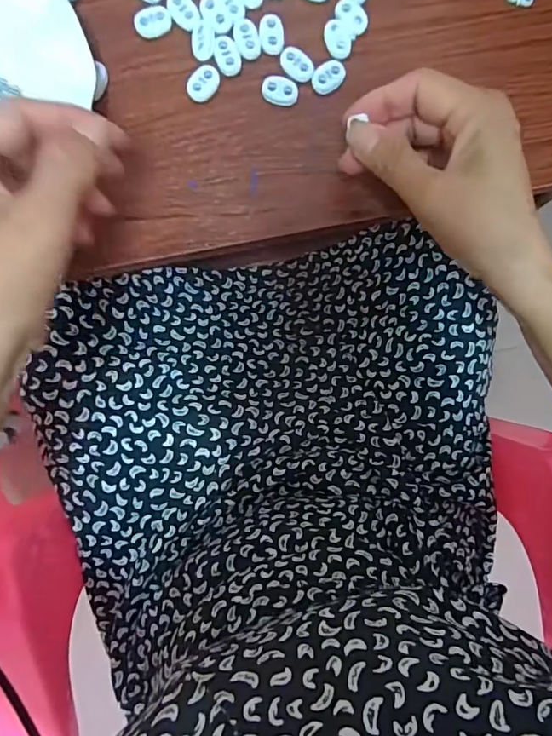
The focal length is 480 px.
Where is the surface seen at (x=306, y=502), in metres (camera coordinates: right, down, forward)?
(0.028, 0.120, 0.415)

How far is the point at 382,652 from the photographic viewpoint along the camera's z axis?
0.217 metres

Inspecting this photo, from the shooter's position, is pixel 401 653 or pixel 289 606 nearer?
pixel 401 653

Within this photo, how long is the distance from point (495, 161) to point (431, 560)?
276 millimetres

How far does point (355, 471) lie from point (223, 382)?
14.9cm

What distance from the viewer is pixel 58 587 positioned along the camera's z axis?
0.399m

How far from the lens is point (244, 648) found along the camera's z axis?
0.246 metres

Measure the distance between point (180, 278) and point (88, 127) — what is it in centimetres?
25.8

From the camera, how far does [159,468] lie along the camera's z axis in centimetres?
42.2

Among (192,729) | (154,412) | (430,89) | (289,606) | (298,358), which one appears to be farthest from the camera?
(298,358)

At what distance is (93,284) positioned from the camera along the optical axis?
16.93 inches

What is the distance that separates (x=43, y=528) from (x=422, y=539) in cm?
30.1

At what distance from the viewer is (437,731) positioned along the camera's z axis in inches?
7.36

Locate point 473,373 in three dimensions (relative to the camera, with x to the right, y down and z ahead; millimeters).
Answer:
(184, 6, 429)

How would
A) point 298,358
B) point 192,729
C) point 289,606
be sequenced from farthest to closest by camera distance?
point 298,358 → point 289,606 → point 192,729

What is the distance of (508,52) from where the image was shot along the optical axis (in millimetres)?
327

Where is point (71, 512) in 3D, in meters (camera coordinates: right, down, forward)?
(-0.173, 0.125, 0.418)

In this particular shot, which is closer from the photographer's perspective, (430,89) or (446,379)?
(430,89)

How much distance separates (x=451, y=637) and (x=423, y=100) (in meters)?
0.281

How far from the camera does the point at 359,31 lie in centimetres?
32.1

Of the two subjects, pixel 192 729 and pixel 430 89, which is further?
pixel 430 89

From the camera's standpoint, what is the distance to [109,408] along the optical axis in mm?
417

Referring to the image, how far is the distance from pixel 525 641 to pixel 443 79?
1.032ft
